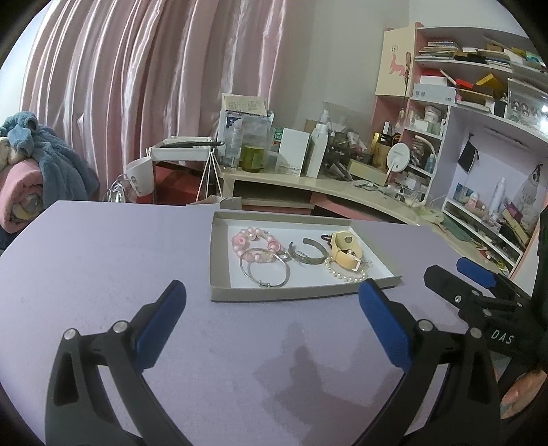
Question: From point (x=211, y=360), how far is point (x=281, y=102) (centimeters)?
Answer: 115.0 centimeters

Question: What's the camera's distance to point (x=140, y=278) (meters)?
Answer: 0.236 meters

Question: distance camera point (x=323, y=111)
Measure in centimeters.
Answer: 107.8 centimeters

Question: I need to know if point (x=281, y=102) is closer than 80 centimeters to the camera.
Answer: no

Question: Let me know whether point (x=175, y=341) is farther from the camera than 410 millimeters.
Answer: no

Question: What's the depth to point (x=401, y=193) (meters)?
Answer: 0.948 meters

